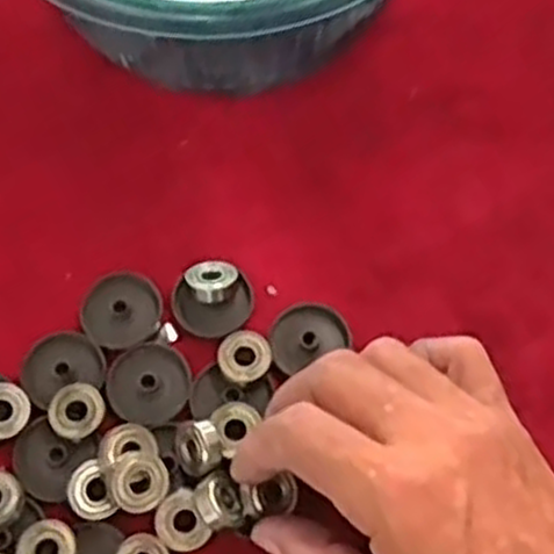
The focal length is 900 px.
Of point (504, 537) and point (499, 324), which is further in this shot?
point (499, 324)

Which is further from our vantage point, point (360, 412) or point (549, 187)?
point (549, 187)

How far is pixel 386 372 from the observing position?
1.018 ft

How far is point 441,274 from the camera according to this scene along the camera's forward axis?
0.382m

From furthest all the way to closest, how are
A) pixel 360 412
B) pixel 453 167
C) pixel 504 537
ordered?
pixel 453 167 > pixel 360 412 > pixel 504 537

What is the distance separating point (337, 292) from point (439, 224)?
57 mm

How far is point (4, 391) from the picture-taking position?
0.353 metres

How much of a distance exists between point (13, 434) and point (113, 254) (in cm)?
8.7

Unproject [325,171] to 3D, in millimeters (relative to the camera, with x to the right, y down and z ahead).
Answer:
(22, -48, 409)

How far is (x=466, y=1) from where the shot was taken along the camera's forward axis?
17.35 inches

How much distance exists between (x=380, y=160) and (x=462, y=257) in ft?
0.199

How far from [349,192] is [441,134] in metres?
0.054

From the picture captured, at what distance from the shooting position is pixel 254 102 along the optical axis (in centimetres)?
41.7

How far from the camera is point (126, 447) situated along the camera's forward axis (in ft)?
1.120

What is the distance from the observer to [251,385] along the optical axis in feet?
1.176

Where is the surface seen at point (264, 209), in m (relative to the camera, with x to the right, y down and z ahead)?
(-0.006, -0.030, 0.399)

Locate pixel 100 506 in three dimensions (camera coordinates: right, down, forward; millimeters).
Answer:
(-65, 85, 337)

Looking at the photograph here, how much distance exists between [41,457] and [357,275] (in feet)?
0.482

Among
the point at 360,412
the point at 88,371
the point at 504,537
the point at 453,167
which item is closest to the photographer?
the point at 504,537

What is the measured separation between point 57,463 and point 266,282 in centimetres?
11.1

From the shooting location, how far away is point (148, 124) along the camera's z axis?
16.43 inches

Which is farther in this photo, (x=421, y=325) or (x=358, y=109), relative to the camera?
(x=358, y=109)

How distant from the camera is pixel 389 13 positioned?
435 mm
